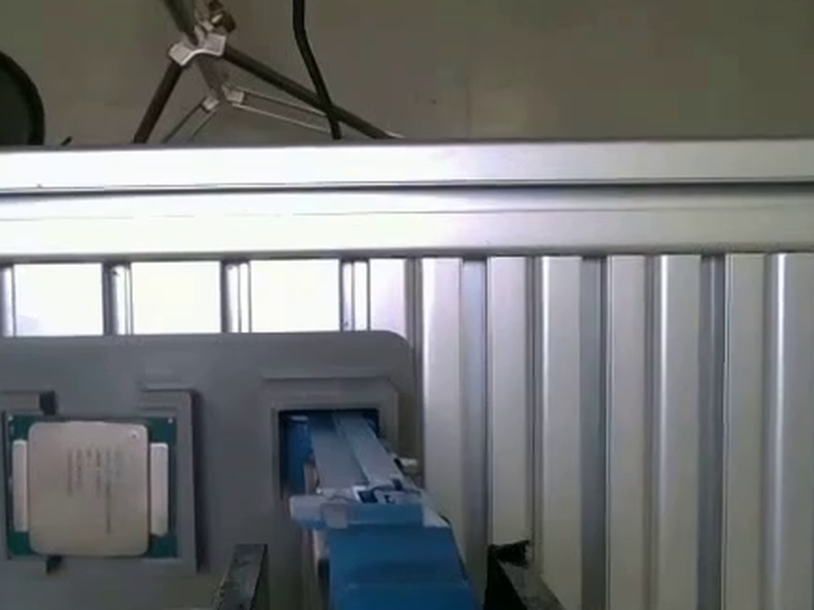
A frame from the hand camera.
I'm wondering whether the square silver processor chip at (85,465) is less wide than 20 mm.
nope
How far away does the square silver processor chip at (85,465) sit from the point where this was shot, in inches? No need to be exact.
9 in
